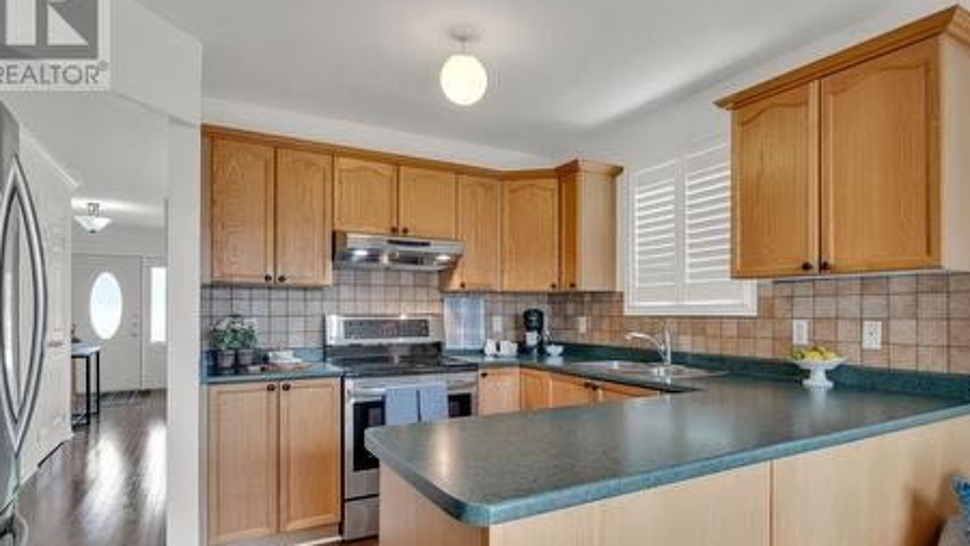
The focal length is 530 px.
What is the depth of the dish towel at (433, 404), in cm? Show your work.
Edges: (433, 382), (433, 420)
Physical span ≈ 21.9 cm
Span in pixels = 420 - 382 = 38 px
Distance = focal length × physical span / span in pixels = 530 × 21.9 / 38 = 305.4 cm
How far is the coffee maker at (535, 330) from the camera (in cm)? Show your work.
Edges: (533, 307), (536, 353)
Physical span ≈ 34.5 cm
Span in pixels = √((536 - 533)² + (353 - 307)²) = 46 px
Distance = focal length × physical span / span in pixels = 530 × 34.5 / 46 = 397.5 cm
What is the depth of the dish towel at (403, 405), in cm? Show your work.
Edges: (401, 386), (401, 424)
Physical span ≈ 21.3 cm
Span in pixels = 424 - 386 = 38 px
Distance = focal length × physical span / span in pixels = 530 × 21.3 / 38 = 297.1 cm
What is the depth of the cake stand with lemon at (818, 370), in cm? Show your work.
Edges: (792, 359), (844, 359)
Physical span ≈ 21.7 cm
Span in pixels = 844 - 792 = 52 px
Distance = focal length × physical span / span in pixels = 530 × 21.7 / 52 = 221.2 cm
